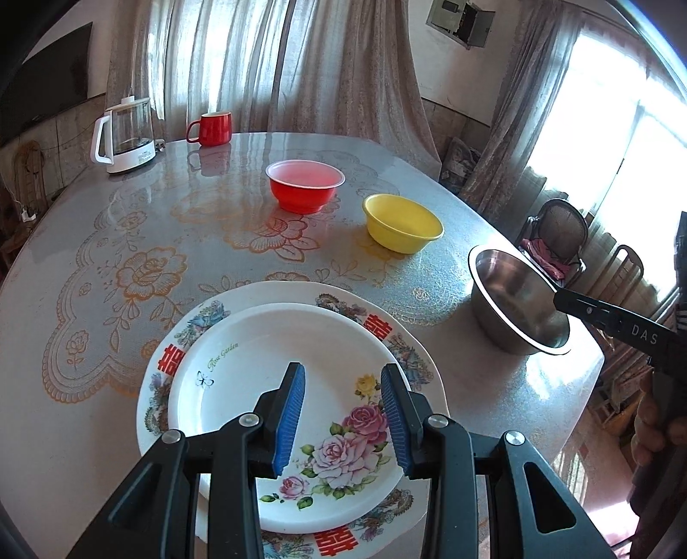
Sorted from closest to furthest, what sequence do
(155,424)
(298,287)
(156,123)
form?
(155,424) < (298,287) < (156,123)

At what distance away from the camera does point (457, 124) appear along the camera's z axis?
211.5 centimetres

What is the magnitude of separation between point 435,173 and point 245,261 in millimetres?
2126

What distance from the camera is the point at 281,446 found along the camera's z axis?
0.072 meters

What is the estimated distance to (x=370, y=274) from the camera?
30.1 cm

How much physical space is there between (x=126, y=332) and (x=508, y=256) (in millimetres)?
452

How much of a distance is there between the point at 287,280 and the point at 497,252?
0.267 metres

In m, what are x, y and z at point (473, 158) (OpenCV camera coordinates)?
(1.291, -1.382, 2.067)

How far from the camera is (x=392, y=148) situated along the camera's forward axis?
5.363 feet

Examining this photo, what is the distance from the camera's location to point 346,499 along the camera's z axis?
12.0cm

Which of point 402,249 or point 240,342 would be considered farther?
point 402,249

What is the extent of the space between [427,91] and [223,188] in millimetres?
2407

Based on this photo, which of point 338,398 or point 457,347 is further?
point 457,347

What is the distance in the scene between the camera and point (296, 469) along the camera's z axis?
5.32 inches

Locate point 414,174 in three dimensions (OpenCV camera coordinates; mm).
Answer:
(192, -330, 620)

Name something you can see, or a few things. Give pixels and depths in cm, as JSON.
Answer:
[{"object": "patterned plates", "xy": [404, 340], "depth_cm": 19.2}, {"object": "rose plate", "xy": [258, 366], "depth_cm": 17.8}]

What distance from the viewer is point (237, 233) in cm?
30.6

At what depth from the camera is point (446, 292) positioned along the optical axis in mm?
310
